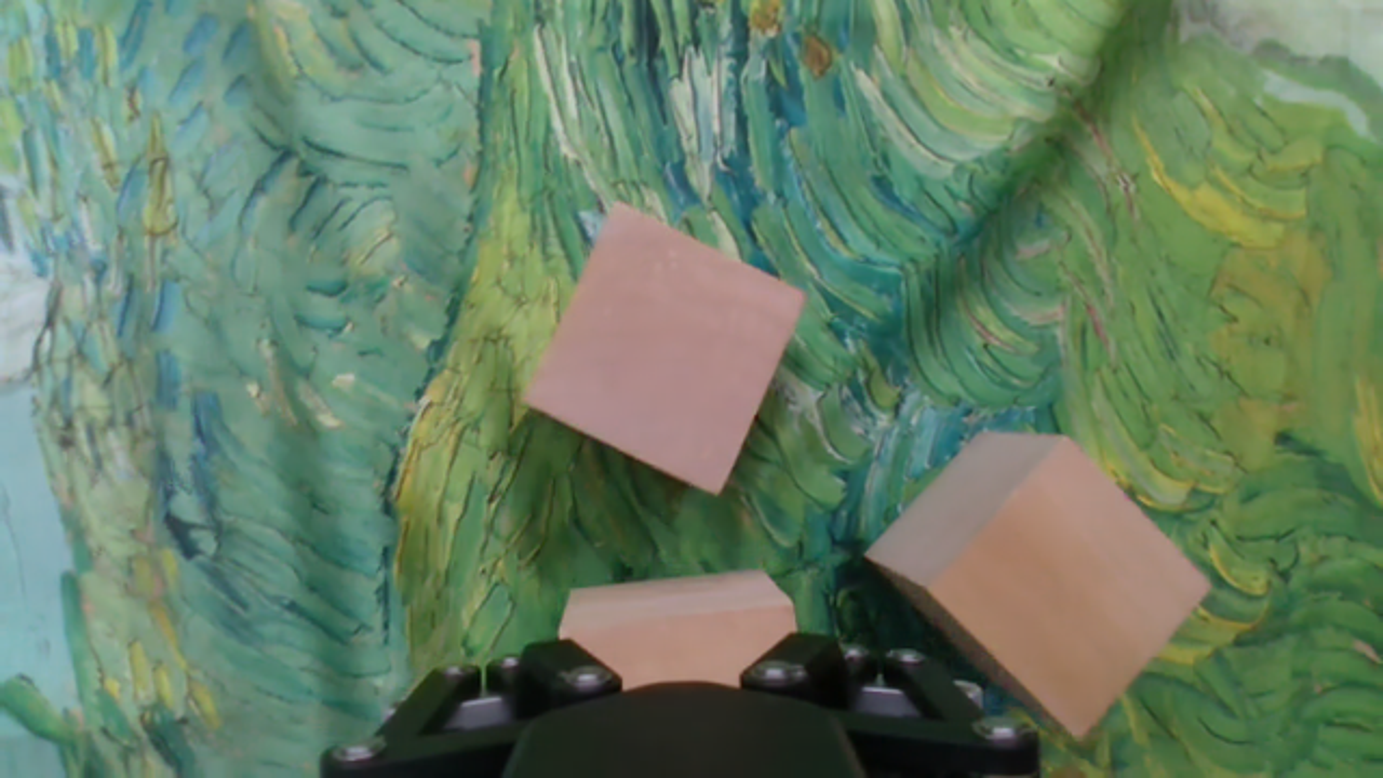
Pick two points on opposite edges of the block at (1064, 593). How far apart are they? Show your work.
Physical size ≈ 8.0 cm
Edges: (942, 471), (1140, 669)
Size in pixels = √((1140 − 942)² + (669 − 471)²) = 280 px
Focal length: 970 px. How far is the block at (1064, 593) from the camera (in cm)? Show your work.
Depth = focal length × physical size / size in pixels = 970 × 8.0 / 280 = 27.7 cm
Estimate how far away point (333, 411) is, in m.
0.300
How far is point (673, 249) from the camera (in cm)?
25.7
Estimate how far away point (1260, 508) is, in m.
0.340
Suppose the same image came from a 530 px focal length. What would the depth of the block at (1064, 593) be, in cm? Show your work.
Depth = focal length × physical size / size in pixels = 530 × 8.0 / 280 = 15.1 cm
